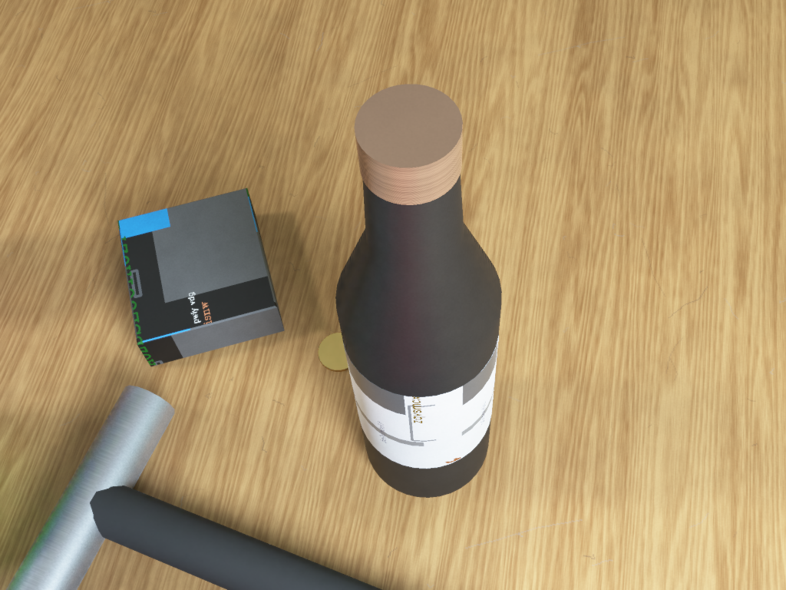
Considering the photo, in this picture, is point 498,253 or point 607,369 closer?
point 607,369

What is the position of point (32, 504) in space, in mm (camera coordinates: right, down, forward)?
(-173, 100, 456)

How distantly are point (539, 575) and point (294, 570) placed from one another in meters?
0.110

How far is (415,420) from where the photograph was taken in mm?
367

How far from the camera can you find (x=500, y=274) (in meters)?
0.506

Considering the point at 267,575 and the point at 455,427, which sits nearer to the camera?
the point at 455,427

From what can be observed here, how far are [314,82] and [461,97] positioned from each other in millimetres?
91

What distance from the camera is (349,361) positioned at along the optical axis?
1.184 feet

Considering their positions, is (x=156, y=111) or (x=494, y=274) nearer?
(x=494, y=274)

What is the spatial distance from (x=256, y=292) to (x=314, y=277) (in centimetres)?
4.3

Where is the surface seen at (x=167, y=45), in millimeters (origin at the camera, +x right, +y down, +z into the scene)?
(-143, -158, 605)

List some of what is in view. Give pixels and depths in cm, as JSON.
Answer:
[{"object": "box", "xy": [198, 277], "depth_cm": 48.4}]

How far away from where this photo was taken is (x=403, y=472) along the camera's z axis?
42.3 centimetres

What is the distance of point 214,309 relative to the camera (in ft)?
1.556

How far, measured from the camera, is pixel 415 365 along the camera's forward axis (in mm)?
327

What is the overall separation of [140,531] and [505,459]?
0.171m

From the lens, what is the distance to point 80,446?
0.469 meters

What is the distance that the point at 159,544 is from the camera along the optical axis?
419mm
